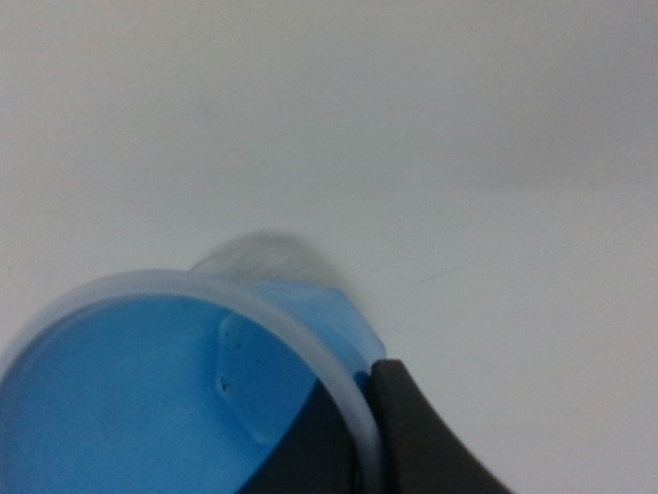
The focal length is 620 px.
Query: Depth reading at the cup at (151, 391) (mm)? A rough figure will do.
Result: 189
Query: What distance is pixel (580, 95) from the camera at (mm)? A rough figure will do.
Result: 240
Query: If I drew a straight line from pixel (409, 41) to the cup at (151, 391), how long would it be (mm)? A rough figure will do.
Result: 168
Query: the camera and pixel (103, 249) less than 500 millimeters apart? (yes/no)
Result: yes
